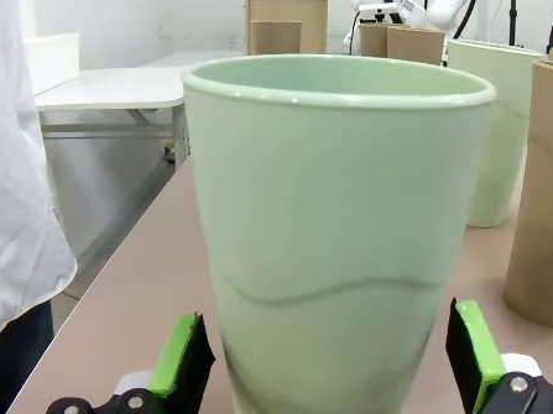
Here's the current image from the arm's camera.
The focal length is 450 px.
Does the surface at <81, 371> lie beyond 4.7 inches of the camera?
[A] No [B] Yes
B
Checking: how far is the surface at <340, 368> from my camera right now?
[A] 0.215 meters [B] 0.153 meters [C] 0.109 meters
C
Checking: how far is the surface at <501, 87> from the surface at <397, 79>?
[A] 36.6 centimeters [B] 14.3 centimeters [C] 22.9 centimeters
C
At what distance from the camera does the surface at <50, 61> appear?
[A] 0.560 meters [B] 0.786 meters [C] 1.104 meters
C
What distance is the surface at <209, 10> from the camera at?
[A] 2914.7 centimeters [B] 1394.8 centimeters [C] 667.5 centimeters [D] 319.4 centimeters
D
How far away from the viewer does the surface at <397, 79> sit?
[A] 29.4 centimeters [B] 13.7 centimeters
B
